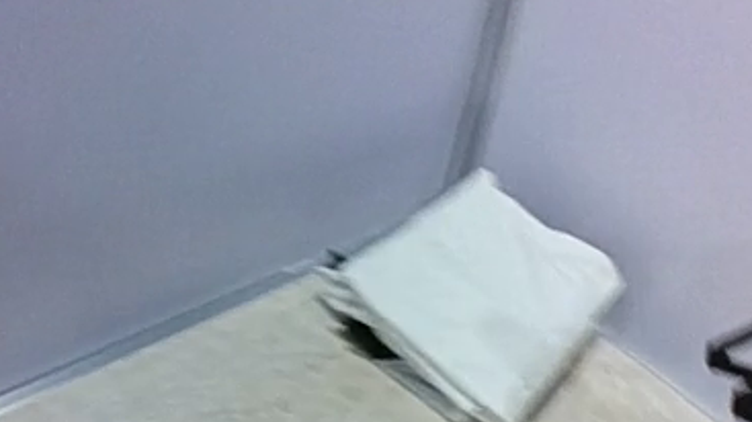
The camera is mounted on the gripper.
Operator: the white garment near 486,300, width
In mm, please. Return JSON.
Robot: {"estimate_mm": 229}
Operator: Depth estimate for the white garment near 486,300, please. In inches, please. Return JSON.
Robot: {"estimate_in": 27.7}
